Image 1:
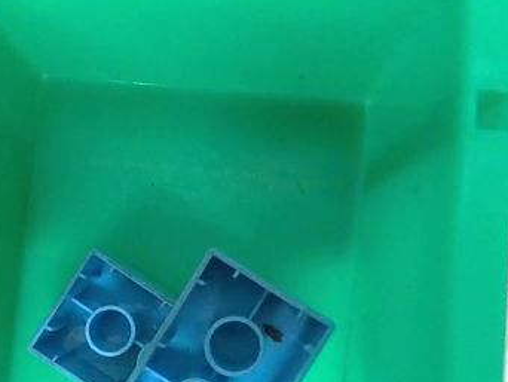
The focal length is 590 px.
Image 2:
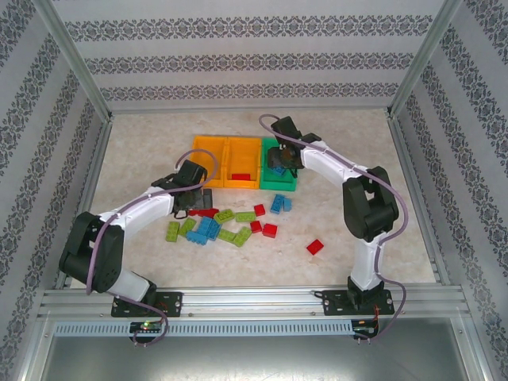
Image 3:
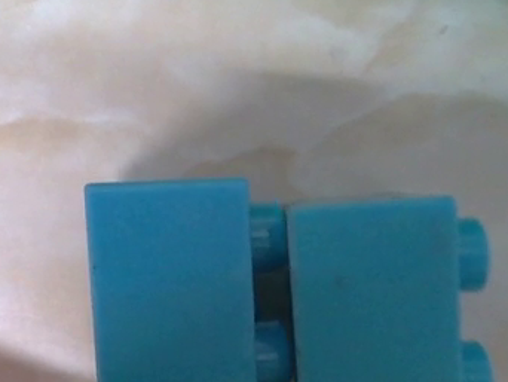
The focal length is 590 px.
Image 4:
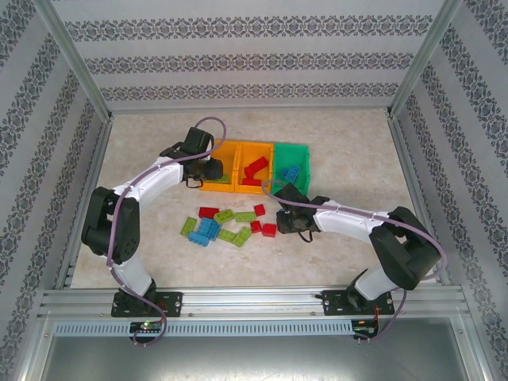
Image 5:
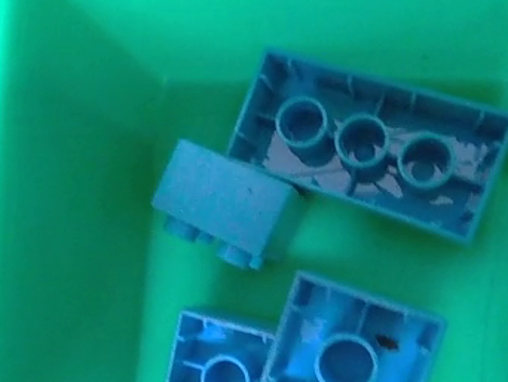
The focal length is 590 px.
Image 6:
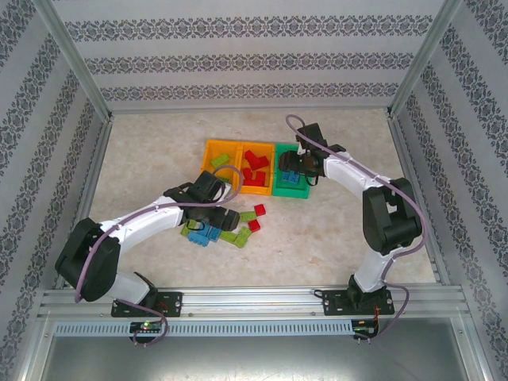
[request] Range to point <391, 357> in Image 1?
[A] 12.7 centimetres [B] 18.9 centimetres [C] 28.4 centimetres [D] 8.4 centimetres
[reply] A
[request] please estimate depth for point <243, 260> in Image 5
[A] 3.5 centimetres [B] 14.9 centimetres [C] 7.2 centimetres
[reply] B
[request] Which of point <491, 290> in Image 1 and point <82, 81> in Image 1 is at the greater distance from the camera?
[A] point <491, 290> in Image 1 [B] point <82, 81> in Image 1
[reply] B
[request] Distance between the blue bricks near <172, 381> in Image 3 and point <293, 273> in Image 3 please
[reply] 1.9 centimetres.
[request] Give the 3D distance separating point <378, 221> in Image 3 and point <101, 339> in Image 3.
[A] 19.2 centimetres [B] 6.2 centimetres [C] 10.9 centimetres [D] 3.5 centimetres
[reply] D
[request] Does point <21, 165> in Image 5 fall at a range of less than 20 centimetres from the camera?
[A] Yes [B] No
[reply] A
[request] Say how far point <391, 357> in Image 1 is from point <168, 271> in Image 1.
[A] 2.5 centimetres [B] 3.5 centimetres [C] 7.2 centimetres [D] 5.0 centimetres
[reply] C
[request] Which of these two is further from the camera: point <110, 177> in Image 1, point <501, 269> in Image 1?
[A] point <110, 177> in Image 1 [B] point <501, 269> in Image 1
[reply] A
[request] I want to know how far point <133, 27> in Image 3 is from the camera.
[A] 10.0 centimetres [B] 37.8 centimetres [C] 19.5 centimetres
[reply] A
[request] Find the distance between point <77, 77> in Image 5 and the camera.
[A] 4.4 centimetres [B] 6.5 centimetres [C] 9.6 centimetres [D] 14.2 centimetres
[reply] D
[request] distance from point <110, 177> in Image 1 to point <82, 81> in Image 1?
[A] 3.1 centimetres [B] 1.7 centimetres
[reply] A
